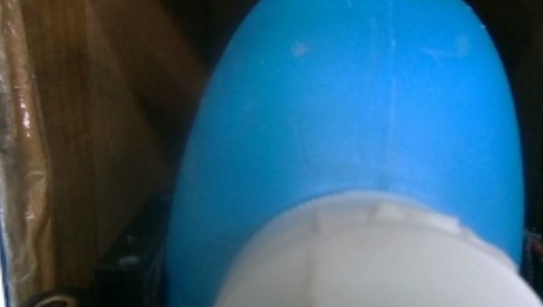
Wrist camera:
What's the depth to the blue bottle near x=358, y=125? 0.063 m.
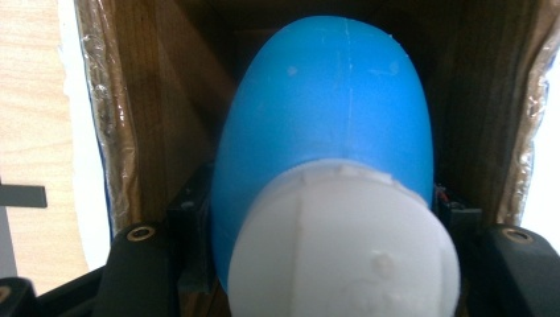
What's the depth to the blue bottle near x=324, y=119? 0.062 m.
